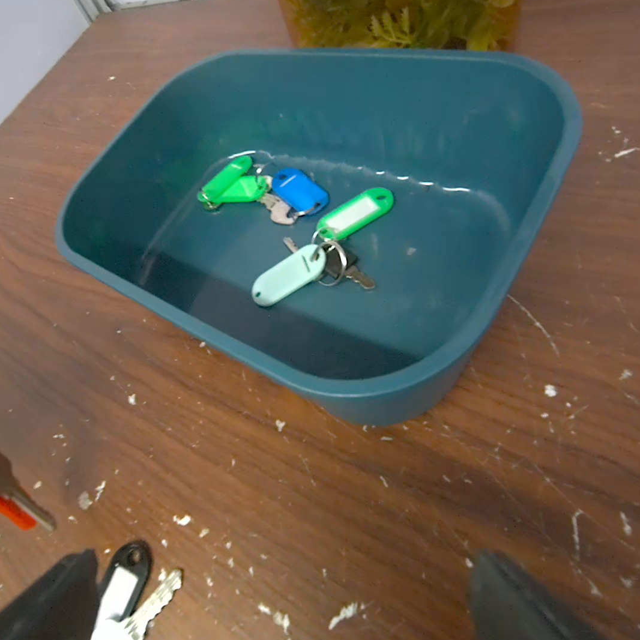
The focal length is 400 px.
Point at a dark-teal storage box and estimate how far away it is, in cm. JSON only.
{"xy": [359, 397], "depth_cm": 13.4}
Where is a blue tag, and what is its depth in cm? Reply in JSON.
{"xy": [300, 189], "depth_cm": 27.0}
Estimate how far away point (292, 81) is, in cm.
24.5
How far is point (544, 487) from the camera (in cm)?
15.9
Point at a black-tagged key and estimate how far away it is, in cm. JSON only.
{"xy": [125, 600], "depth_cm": 19.2}
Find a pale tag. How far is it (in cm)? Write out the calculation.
Pixel: (287, 275)
Edges: (253, 300), (325, 253)
Size in the image = √((325 - 253)² + (300 - 253)²) = 86 px
True size ≈ 5.0 cm
Distance from the camera = focal length × true size / size in the image = 400 × 5.0 / 86 = 23.3 cm
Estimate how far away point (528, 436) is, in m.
0.17
